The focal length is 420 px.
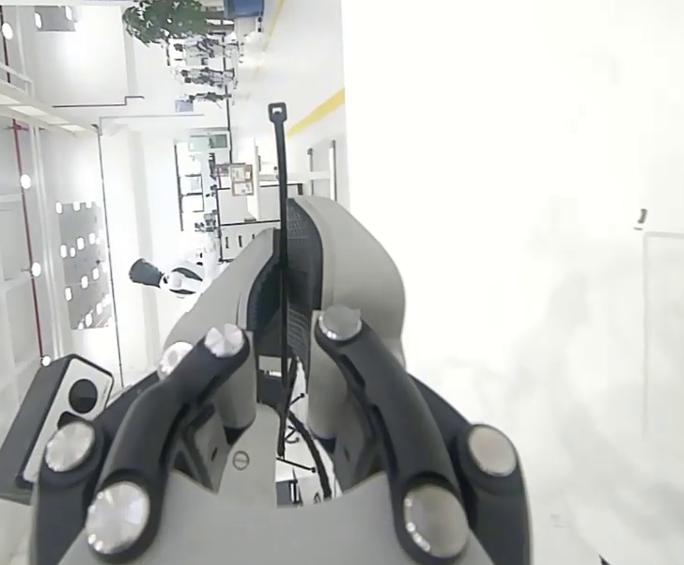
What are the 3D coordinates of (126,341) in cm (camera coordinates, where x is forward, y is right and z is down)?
(686.7, -369.1, 97.9)

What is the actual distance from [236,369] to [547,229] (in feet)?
0.900

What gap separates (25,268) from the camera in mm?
5893

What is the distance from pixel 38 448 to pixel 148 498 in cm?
19.6

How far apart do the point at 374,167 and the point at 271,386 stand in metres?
0.410

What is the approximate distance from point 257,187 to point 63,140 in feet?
17.083

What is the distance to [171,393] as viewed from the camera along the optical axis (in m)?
0.075

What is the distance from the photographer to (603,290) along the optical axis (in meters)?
0.271

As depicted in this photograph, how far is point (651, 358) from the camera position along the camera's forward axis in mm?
252

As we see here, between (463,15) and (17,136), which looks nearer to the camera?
(463,15)

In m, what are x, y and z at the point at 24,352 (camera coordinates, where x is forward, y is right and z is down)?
(5.875, -4.776, 1.036)

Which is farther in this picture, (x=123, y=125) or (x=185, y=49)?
(x=123, y=125)

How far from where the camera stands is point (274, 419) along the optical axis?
23.5cm

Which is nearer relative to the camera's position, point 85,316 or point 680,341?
point 680,341

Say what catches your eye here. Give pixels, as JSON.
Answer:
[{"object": "black zip tie", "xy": [282, 162]}]

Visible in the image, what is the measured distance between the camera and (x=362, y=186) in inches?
24.63

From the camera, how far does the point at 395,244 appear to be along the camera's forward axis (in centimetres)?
53.7

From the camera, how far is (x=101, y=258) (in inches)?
253.87
